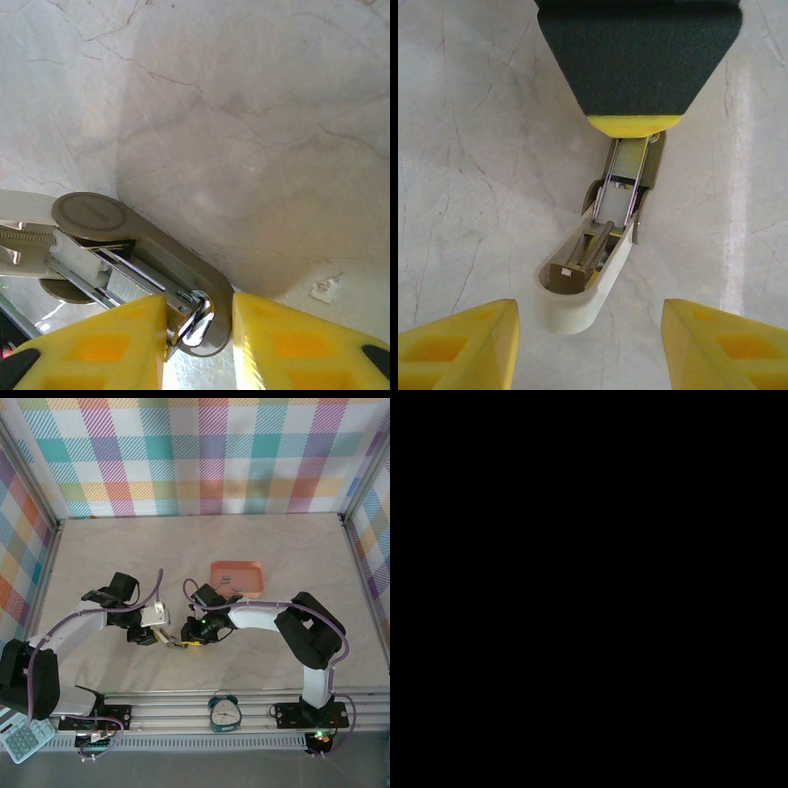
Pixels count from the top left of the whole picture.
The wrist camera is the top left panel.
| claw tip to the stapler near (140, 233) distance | 3 cm |
